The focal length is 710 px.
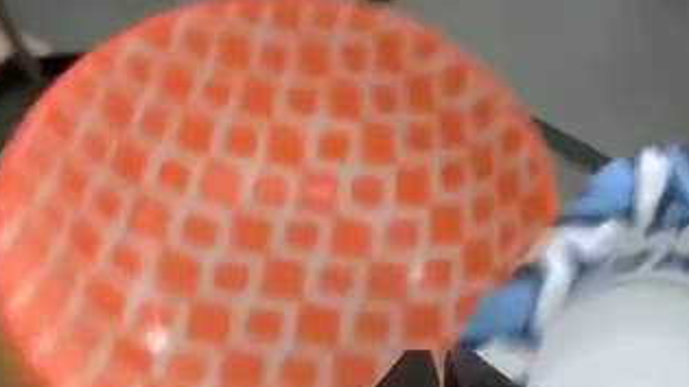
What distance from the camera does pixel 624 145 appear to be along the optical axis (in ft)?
5.76

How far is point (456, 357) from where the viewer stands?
0.328 feet

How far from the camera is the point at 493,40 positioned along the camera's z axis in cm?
200.7

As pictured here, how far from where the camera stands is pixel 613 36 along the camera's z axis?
2.03 metres

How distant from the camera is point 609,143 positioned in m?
1.76

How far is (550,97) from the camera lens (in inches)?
73.28

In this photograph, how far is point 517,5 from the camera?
2105mm

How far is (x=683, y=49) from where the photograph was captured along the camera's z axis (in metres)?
2.00
